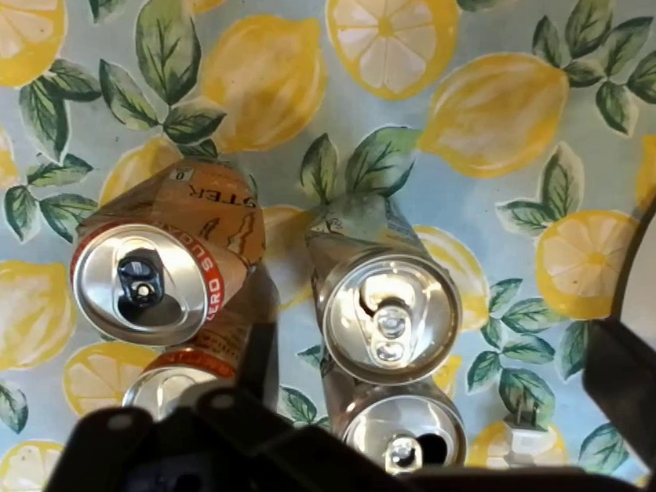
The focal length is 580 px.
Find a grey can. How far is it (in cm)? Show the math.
Location: (384, 289)
Edges: (314, 299), (449, 277)
Apparent size = √((449 − 314)² + (299 − 277)²) = 137 px
Real size ≈ 5.2 cm
Distance = focal length × real size ÷ apparent size = 580 × 5.2 ÷ 137 = 22.0 cm
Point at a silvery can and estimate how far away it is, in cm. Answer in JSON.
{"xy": [399, 421], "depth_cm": 23.3}
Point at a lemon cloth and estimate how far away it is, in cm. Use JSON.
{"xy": [507, 103], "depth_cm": 34.5}
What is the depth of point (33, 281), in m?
0.37
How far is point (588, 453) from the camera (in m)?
0.42
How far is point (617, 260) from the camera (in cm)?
37.6
